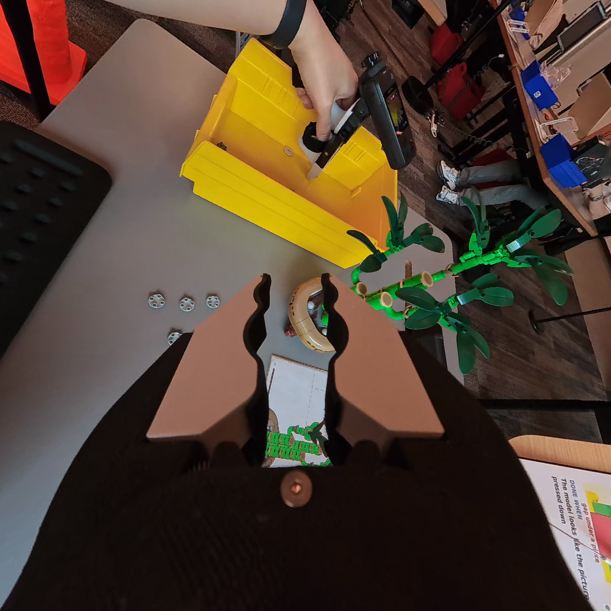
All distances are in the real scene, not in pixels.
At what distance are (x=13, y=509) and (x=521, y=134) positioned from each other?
286.1 centimetres

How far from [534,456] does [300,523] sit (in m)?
0.407

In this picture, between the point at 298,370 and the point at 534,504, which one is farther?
the point at 298,370

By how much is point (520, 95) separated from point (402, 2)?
4.381 ft

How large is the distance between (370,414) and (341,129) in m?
0.383

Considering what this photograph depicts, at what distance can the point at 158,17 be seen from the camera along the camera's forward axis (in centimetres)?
126.4

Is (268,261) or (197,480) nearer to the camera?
(197,480)

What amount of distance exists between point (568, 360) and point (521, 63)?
2.839 metres

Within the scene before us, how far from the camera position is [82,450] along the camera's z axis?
0.060m

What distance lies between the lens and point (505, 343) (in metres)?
2.281

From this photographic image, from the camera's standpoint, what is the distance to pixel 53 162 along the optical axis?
0.863ft

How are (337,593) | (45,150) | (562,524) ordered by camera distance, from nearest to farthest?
1. (337,593)
2. (45,150)
3. (562,524)

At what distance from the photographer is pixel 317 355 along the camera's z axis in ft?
1.288

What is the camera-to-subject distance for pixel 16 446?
0.214m

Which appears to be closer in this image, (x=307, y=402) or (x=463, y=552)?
(x=463, y=552)

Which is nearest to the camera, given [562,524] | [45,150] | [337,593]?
[337,593]

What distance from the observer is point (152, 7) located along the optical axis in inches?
9.20

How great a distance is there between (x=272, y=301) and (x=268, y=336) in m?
0.050

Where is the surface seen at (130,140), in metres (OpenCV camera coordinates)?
(-0.220, -0.207, 0.329)

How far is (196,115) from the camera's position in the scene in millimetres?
393

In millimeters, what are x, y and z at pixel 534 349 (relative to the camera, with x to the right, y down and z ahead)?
(2100, 400, 2540)

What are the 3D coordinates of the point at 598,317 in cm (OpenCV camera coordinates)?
(427.7, 16.9, 404.8)

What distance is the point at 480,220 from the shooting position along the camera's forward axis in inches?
8.84
